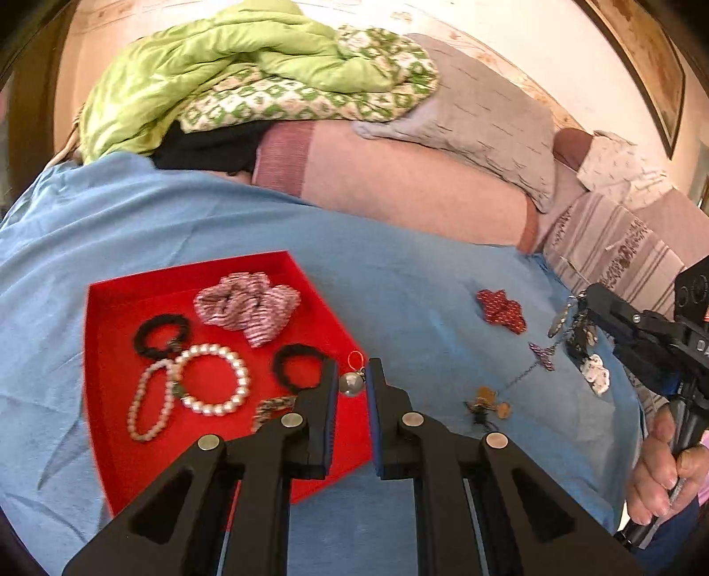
the round silver earring at [352, 383] to pixel [149, 416] dist ... 7 inches
striped fabric scrunchie position in the image ... [248, 305]
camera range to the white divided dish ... Not found
